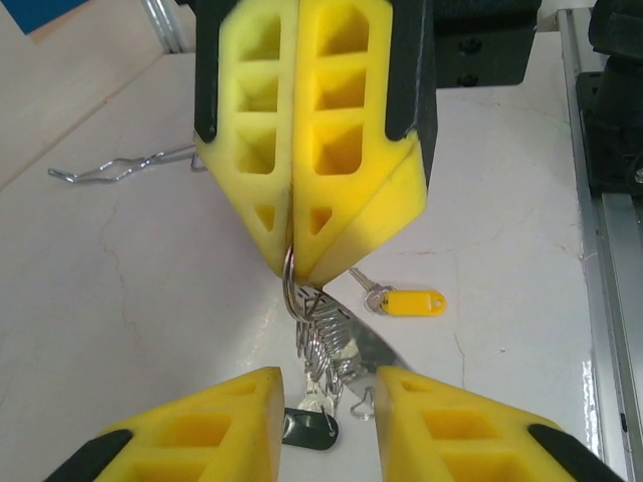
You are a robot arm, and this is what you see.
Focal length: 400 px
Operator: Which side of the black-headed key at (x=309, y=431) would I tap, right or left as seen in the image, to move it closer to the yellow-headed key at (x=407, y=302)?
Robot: left
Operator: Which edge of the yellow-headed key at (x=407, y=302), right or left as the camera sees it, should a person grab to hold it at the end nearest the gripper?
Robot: left
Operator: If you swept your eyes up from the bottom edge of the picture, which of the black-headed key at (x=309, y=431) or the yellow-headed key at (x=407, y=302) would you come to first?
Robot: the black-headed key
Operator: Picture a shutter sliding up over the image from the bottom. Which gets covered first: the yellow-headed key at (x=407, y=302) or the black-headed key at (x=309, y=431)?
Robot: the black-headed key
